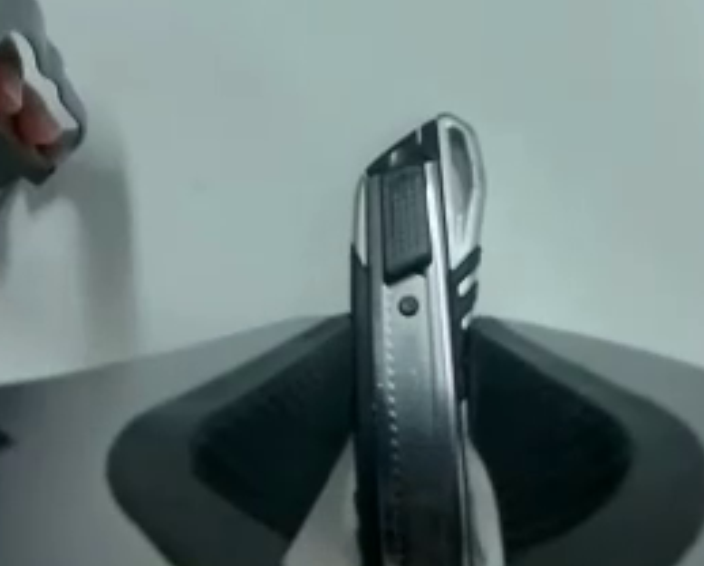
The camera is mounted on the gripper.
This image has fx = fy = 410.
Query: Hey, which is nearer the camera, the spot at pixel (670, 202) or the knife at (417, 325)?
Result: knife at (417, 325)
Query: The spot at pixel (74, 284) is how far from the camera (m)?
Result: 0.182
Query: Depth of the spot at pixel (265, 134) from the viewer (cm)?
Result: 17.8
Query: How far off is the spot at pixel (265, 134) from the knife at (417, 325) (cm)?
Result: 11.7
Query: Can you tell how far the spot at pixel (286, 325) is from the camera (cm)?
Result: 15.6
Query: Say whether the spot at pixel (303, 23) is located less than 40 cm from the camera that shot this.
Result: yes
